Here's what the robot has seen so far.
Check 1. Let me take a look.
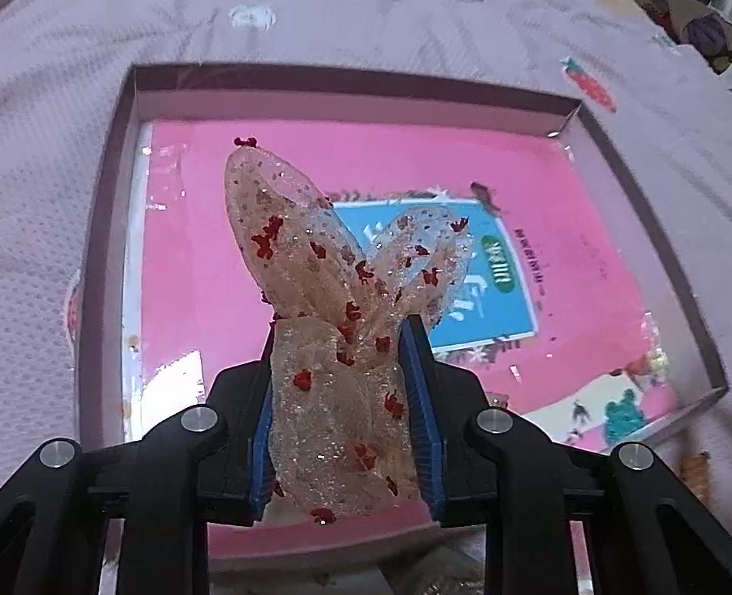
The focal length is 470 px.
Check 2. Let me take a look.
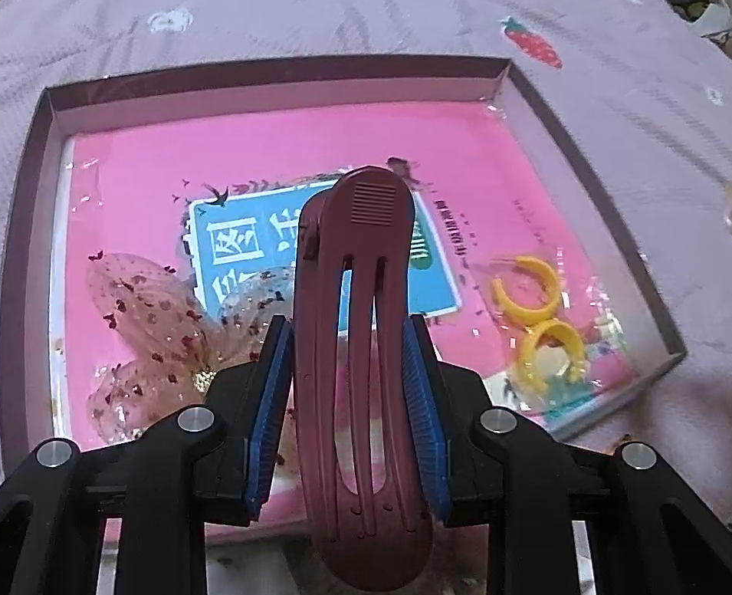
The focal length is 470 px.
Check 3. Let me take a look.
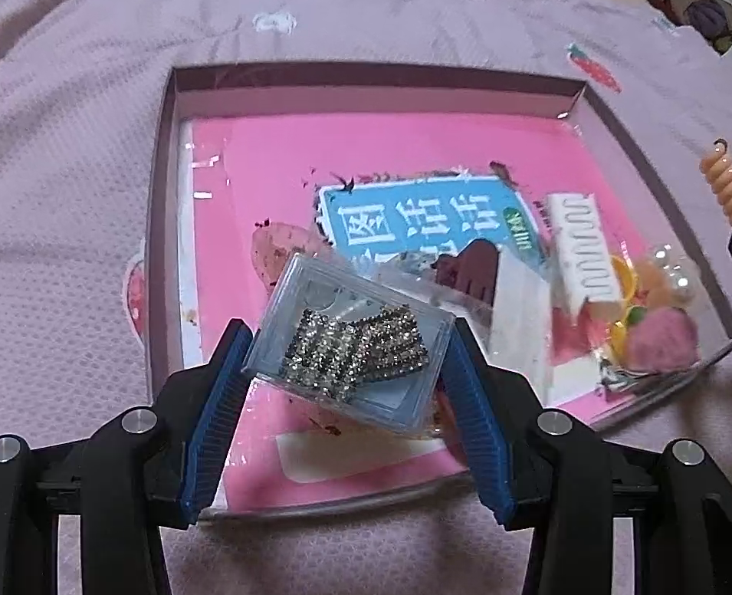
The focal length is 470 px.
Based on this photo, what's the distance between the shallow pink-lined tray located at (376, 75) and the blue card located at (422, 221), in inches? Approximately 3.9 in.
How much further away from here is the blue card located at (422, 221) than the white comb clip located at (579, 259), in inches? Approximately 1.5 in.
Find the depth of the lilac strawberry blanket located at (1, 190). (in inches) Approximately 7.6 in.
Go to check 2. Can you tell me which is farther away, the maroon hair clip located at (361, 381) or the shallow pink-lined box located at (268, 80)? The shallow pink-lined box.
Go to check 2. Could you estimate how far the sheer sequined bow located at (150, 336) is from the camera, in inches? Approximately 6.3 in.
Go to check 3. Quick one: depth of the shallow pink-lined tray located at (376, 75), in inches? Approximately 10.5 in.
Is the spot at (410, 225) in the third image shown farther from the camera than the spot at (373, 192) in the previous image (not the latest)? Yes.
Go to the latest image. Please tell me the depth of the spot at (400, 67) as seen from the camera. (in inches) Approximately 10.5 in.
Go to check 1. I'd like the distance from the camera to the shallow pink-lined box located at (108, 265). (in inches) Approximately 6.7 in.
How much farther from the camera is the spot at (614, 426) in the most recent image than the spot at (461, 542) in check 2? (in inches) 1.3 in.
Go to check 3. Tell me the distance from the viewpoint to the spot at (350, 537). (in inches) Approximately 6.6 in.
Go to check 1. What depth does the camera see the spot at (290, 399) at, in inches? Approximately 4.0 in.
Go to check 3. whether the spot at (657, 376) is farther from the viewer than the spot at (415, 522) Yes.
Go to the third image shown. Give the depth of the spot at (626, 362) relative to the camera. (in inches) Approximately 8.5 in.
